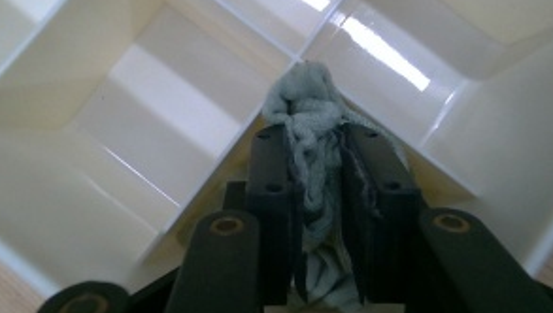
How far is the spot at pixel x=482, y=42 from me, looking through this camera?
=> About 5.8 in.
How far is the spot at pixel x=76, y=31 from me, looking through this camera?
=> About 4.5 in.
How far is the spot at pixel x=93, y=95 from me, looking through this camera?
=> About 5.8 in.
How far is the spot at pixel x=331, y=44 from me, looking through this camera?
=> About 5.8 in.
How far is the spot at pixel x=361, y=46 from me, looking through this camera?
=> About 5.8 in.
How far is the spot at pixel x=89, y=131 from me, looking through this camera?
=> About 5.8 in.
